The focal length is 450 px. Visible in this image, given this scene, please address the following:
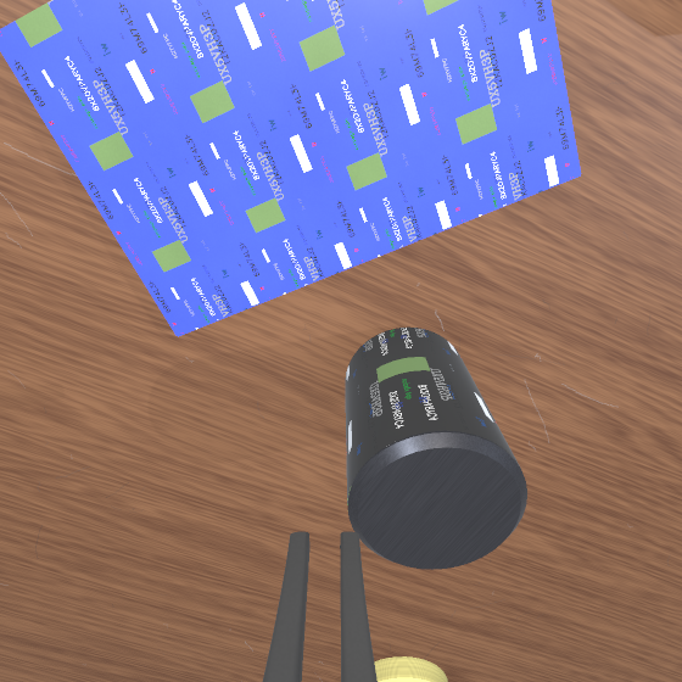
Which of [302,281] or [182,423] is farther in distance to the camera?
[182,423]

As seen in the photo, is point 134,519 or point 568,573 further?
point 568,573

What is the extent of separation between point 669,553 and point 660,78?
1.098 ft

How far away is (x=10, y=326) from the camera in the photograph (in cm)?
26.7

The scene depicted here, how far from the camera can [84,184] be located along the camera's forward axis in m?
0.221

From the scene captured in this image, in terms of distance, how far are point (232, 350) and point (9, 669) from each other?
0.399 m

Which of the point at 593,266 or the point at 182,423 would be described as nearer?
the point at 593,266

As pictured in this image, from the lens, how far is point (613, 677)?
0.415 meters

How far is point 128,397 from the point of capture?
288 millimetres

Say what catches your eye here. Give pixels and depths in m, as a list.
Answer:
- can (425, 456): 0.170 m
- book (292, 129): 0.211 m

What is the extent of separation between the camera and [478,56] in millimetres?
198

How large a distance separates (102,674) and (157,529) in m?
0.199

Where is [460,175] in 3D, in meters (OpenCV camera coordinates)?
(0.059, -0.081, 0.219)

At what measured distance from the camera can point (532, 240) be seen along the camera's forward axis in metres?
0.246

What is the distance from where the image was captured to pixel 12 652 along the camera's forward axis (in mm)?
398

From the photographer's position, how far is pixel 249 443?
0.303 meters

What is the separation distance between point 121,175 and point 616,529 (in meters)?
0.402

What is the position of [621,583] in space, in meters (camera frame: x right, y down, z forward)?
(0.226, 0.196, 0.362)
